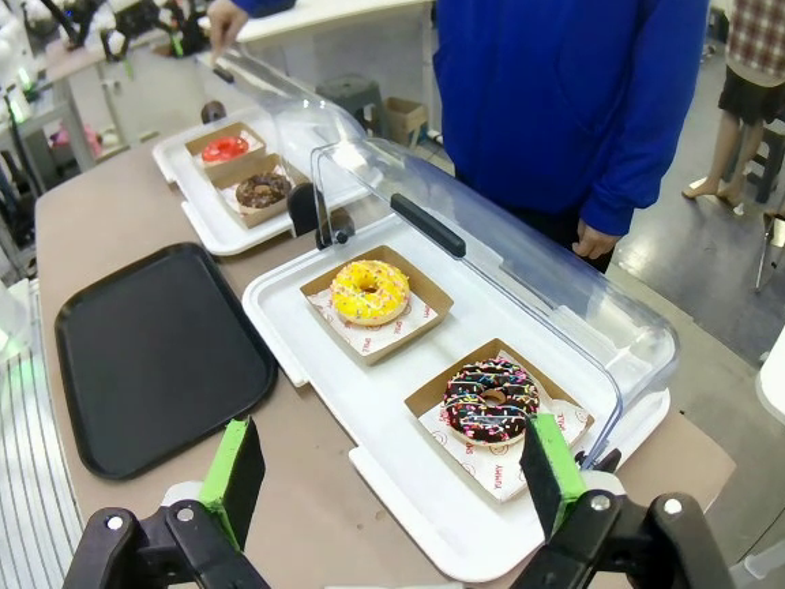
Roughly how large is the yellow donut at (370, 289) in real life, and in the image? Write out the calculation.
Actual size ≈ 9.2 cm
Opposite edges: (331, 293), (409, 293)
Size in pixels = 409 - 331 = 78 px
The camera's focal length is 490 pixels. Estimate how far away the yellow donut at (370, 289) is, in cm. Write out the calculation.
Depth = focal length * actual size / size in pixels = 490 * 9.2 / 78 = 57.8 cm
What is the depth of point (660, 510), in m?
0.08
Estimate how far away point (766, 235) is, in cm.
172.4
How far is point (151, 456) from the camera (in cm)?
45.2
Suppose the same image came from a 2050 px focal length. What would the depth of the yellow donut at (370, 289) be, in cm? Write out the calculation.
Depth = focal length * actual size / size in pixels = 2050 * 9.2 / 78 = 241.8 cm
